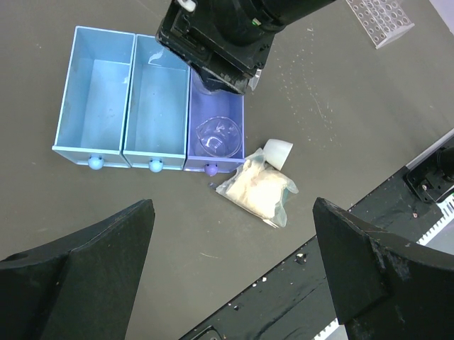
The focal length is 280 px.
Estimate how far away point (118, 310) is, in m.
0.11
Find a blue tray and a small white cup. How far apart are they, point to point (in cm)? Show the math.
Blue tray: pixel (89, 138), depth ≈ 39.0 cm
Small white cup: pixel (277, 150), depth ≈ 41.9 cm
Offset across the image ≈ 27.1 cm
Depth offset = 41.9 − 39.0 = 2.9 cm
Straight-line distance = √(offset across the image² + depth offset²) = √(27.1² + 2.9²) = 27.3 cm
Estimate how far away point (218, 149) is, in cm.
42.7
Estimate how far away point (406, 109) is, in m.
0.54
